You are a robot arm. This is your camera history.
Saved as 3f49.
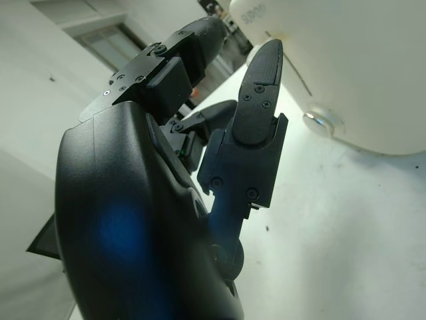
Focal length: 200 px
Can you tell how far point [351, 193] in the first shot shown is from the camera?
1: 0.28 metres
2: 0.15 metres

2

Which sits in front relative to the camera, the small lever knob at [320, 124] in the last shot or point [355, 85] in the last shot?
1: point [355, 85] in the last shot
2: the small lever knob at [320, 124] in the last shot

1

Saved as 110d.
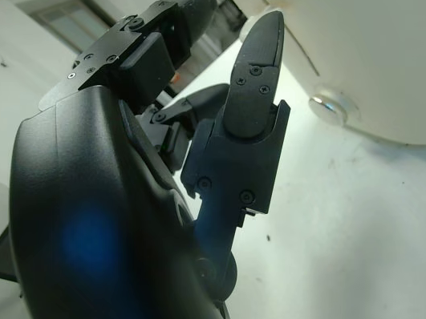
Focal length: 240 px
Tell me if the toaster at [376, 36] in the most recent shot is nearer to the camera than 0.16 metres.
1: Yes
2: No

1

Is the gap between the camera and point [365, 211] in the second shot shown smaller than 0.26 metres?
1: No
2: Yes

2

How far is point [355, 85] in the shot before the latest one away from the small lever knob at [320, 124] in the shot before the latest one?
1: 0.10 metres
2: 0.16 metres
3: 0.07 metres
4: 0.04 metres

4

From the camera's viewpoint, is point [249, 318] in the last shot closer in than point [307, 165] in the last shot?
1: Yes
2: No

1

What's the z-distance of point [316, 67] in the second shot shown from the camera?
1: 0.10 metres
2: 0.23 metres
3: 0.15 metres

3

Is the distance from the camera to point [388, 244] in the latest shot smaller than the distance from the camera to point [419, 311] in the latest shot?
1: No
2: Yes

1

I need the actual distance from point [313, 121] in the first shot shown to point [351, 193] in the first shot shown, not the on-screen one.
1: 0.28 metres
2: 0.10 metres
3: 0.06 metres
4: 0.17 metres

3

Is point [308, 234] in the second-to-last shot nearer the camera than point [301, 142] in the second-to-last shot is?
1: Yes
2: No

1

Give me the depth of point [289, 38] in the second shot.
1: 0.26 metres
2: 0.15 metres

2

